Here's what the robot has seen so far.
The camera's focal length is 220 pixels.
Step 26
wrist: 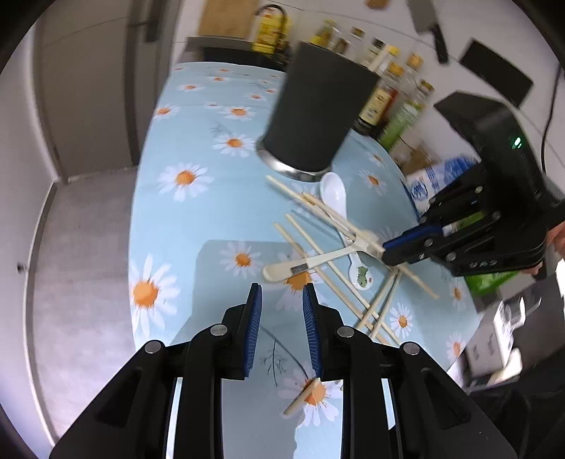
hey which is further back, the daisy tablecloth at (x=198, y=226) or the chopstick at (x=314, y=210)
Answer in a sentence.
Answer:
It's the chopstick.
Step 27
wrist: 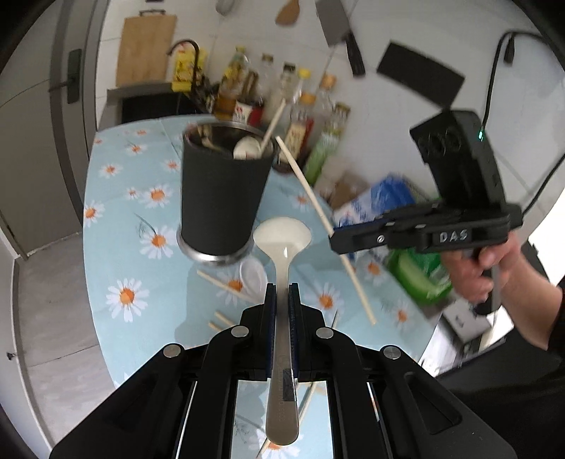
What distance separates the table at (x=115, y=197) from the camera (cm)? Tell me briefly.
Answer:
About 30.7 centimetres.
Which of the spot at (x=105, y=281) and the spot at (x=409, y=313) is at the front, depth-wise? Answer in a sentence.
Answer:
That would be the spot at (x=105, y=281).
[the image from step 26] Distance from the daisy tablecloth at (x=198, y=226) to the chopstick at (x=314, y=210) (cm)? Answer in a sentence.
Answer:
It's about 13.2 centimetres.
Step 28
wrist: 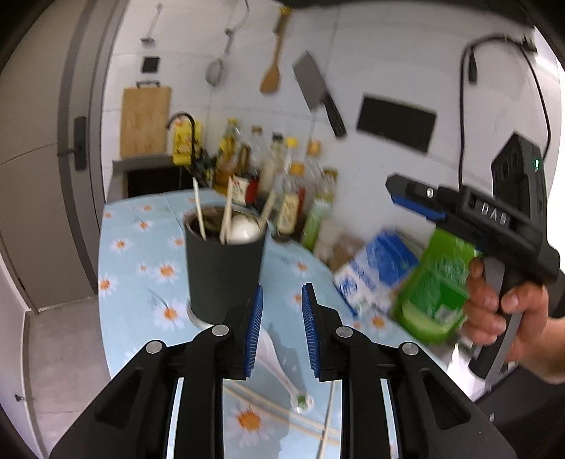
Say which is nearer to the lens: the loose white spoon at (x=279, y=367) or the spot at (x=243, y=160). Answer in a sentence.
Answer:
The loose white spoon at (x=279, y=367) is closer to the camera.
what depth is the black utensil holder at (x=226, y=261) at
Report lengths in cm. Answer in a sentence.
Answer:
I'd say 23.6 centimetres.
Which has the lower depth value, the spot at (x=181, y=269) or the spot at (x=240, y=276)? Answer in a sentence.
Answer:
I'd say the spot at (x=240, y=276).
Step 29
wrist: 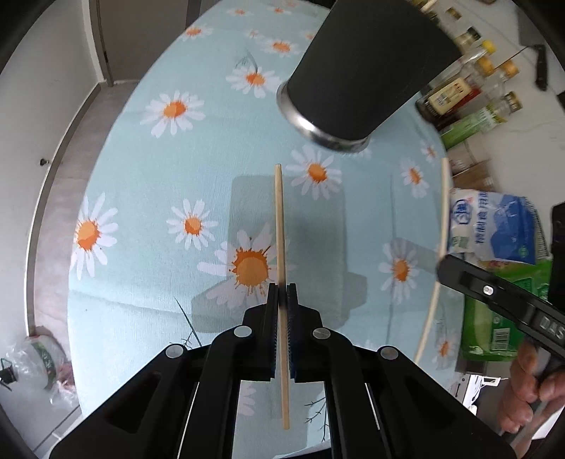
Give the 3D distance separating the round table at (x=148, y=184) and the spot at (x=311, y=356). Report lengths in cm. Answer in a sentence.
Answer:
I get 16.1 centimetres.
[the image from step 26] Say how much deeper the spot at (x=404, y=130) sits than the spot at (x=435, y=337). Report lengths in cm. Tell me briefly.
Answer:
Close to 16.6 centimetres.
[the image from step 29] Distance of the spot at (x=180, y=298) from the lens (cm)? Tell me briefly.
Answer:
13.7 centimetres.
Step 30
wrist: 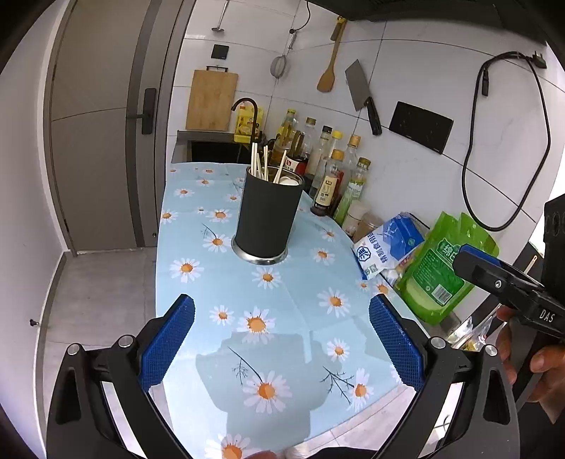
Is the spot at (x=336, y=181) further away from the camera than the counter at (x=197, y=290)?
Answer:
Yes
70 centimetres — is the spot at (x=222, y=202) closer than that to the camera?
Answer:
Yes
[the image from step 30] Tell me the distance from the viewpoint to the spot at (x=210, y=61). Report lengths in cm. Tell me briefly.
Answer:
Roughly 87.5 centimetres from the viewpoint.
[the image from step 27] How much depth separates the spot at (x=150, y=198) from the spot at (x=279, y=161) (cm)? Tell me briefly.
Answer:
Roughly 15.3 centimetres farther from the camera.
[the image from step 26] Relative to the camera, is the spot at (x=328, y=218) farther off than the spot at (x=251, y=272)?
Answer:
Yes
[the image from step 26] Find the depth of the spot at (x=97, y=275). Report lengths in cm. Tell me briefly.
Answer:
Depth: 83.8 centimetres.
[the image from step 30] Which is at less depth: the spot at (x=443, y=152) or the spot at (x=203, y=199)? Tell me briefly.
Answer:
Closer: the spot at (x=443, y=152)
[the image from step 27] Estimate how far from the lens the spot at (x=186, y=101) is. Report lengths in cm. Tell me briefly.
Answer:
Depth: 78.3 centimetres.
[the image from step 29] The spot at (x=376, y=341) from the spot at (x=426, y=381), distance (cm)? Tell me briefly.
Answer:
Approximately 15.2 centimetres.
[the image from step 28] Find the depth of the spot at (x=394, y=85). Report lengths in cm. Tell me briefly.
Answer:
33.3 centimetres, roughly.
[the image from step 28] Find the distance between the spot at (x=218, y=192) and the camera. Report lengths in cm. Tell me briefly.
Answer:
Somewhere near 76.7 centimetres.
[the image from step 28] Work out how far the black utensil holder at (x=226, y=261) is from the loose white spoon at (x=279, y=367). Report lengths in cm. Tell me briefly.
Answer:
Just about 16.7 centimetres.
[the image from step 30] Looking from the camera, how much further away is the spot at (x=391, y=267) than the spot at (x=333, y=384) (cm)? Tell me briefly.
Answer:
Roughly 20.4 centimetres farther from the camera.
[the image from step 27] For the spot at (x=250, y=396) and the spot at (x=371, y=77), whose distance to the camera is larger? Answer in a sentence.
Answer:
The spot at (x=371, y=77), it's more distant.
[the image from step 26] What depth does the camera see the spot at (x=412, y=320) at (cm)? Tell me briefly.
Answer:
Depth: 21.3 centimetres.
